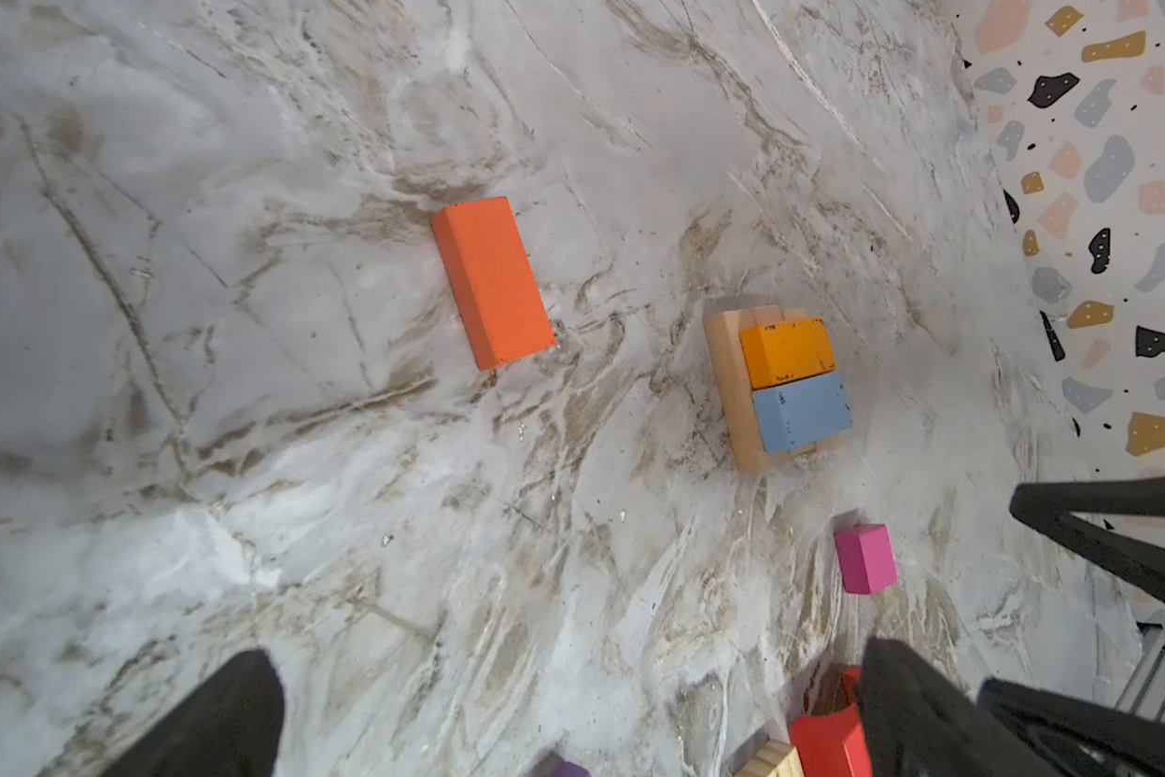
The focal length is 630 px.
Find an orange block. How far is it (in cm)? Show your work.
Location: (475, 231)
Edge pixels: (467, 202), (518, 358)
Size in the image = √((518 - 467)² + (358 - 202)²) = 164 px
Actual size ≈ 5.9 cm
Distance = focal length × actual size / size in the image = 630 × 5.9 / 164 = 22.7 cm
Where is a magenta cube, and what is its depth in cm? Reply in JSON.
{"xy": [867, 558], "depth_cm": 34.6}
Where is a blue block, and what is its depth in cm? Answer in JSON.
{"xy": [805, 409], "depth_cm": 31.9}
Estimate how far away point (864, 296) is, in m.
0.440
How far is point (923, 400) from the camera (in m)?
0.458
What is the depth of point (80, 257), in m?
0.180
